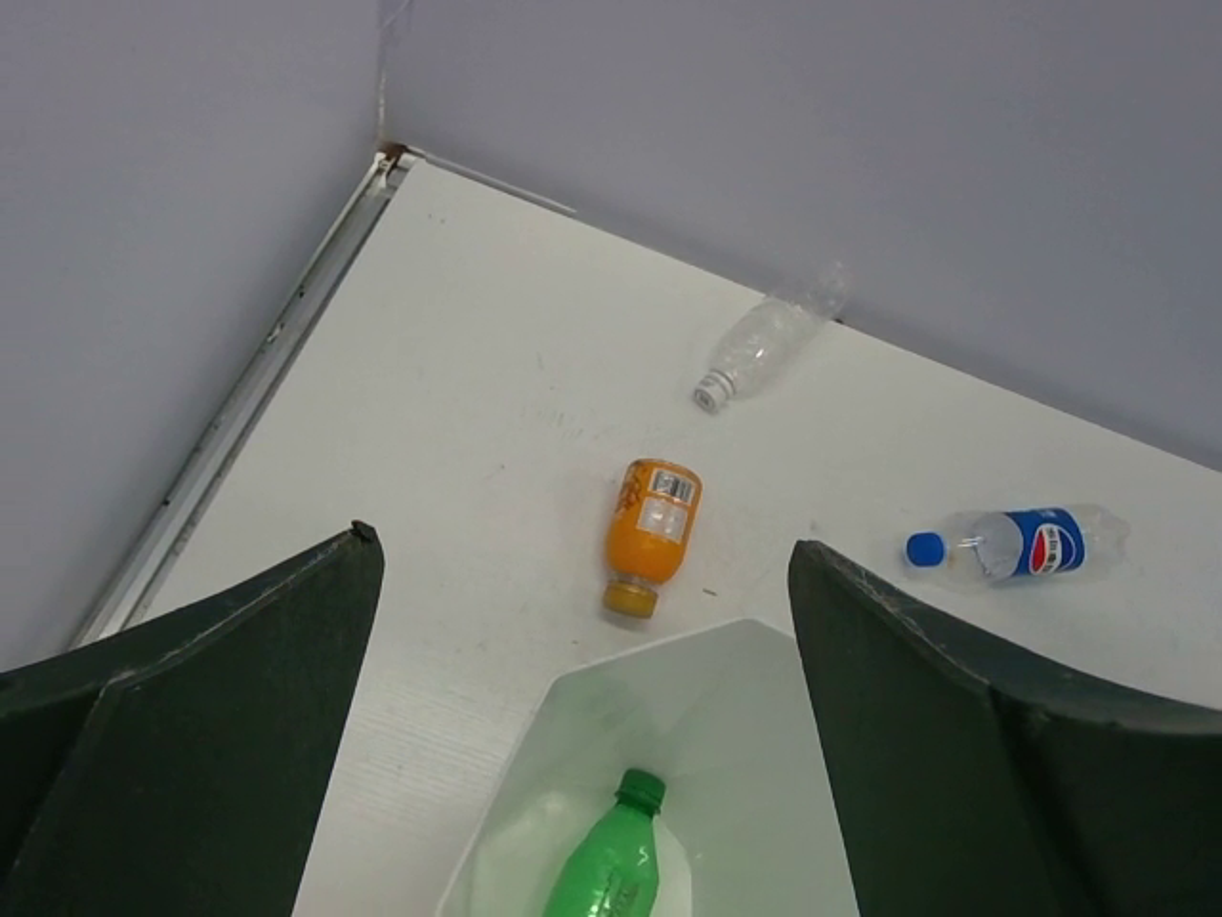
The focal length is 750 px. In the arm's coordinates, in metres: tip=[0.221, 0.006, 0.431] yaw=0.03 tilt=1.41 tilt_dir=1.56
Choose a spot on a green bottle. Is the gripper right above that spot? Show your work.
Green bottle: at (608, 877)
Spot straight below the gripper: (440, 790)
Gap right in the picture ≈ 0.100 m
Gap up in the picture ≈ -0.051 m
Picture right, in the arm's axes = (cos(yaw), sin(yaw)) = (cos(0.03), sin(0.03)) = (1.000, 0.030)
Picture up, in the arm's axes = (-sin(yaw), cos(yaw)) = (-0.030, 1.000)
Move = gap right * picture right + gap up * picture up = 0.100 * (1.000, 0.030) + (-0.051) * (-0.030, 1.000) = (0.102, -0.048) m
Goal = tip + move = (0.221, 0.006) + (0.102, -0.048) = (0.323, -0.042) m
Length of the move = sqrt(0.102^2 + (-0.048)^2) = 0.113 m
Lined up (within 0.02 m)? 0.113 >= 0.02, so no
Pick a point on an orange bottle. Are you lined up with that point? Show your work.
Orange bottle: at (659, 495)
Spot straight below the gripper: (440, 790)
Gap right in the picture ≈ 0.135 m
Gap up in the picture ≈ 0.208 m
Picture right, in the arm's axes = (cos(yaw), sin(yaw)) = (cos(0.03), sin(0.03)) = (1.000, 0.030)
Picture up, in the arm's axes = (-sin(yaw), cos(yaw)) = (-0.030, 1.000)
Move = gap right * picture right + gap up * picture up = 0.135 * (1.000, 0.030) + 0.208 * (-0.030, 1.000) = (0.129, 0.212) m
Goal = tip + move = (0.221, 0.006) + (0.129, 0.212) = (0.350, 0.218) m
Length of the move = sqrt(0.129^2 + 0.212^2) = 0.248 m
Lined up (within 0.02 m)? 0.248 >= 0.02, so no
